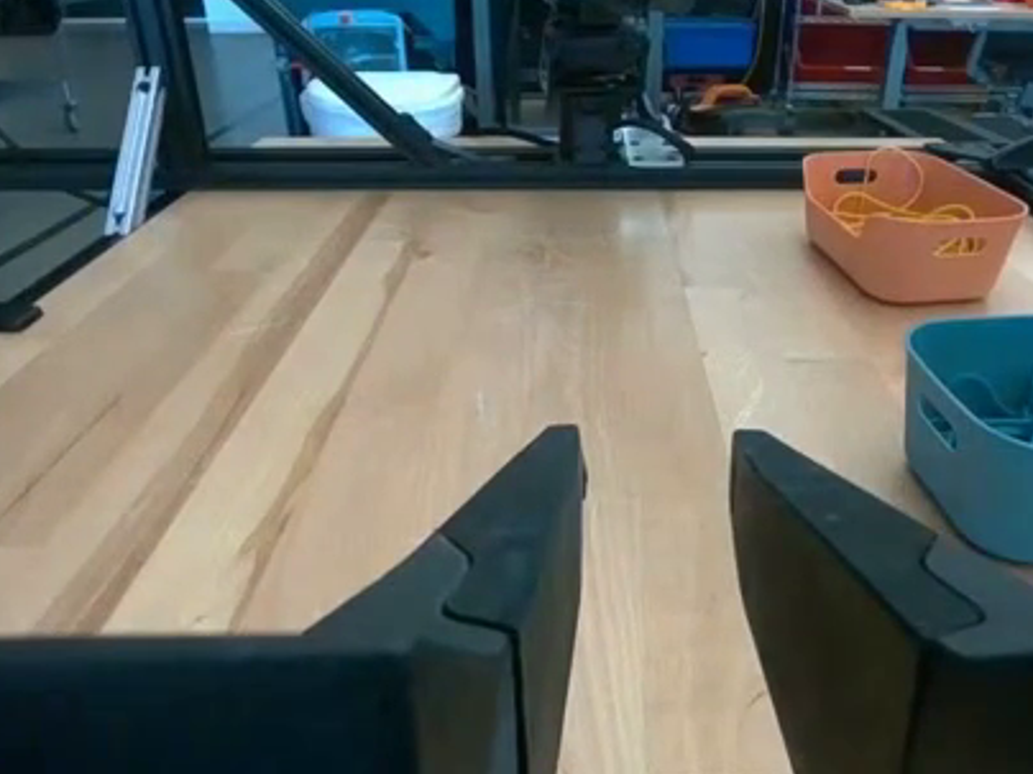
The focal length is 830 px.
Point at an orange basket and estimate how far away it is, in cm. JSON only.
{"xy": [916, 228], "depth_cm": 49.0}
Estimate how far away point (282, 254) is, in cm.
59.9
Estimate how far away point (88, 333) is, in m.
0.486
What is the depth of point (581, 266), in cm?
57.9
